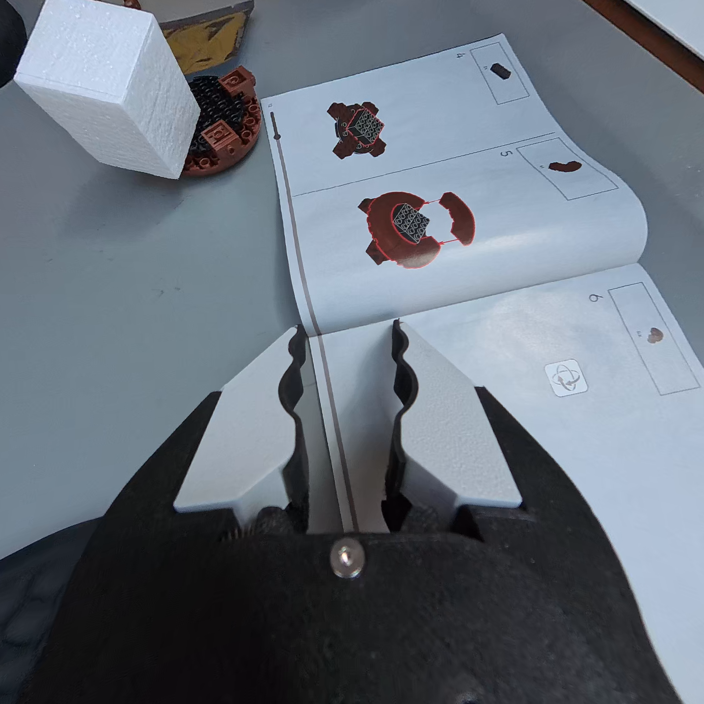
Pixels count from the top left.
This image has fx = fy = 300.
What is the distance between the camera and the surface at <462, 278> in centimetres? A rough figure will do.
Answer:
15 cm
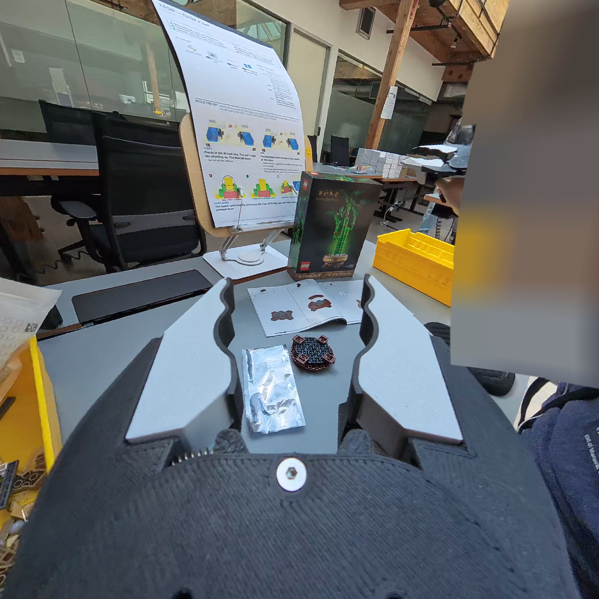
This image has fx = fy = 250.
What is the distance between the camera and the surface at <1, 211> in centimetres? A rough figure will do.
Answer:
185 cm
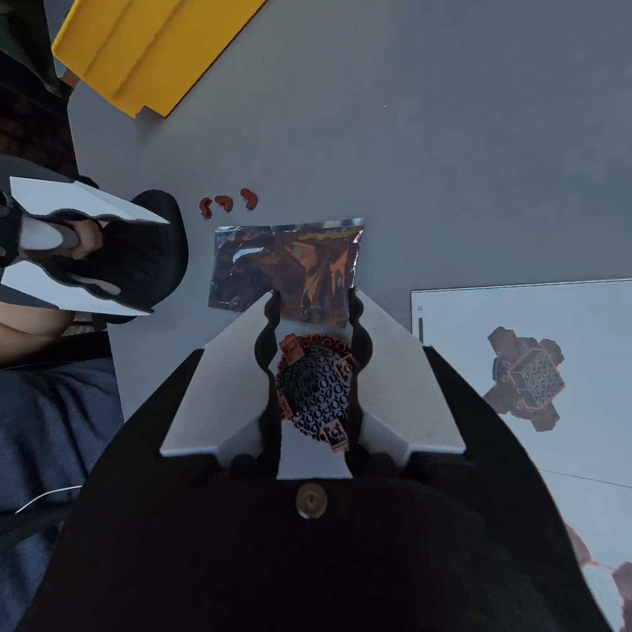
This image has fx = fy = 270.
What is the distance between the camera and the surface at <11, 420> in centimetres? A rough figure will do.
Answer:
30 cm
